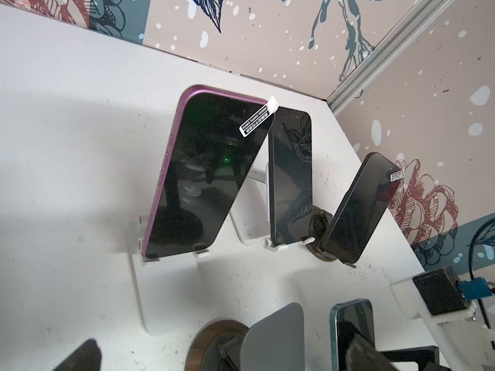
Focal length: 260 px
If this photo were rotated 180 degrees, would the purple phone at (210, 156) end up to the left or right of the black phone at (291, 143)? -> right
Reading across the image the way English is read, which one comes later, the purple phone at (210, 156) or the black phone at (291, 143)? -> the black phone
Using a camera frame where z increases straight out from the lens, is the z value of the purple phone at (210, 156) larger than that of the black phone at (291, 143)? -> no
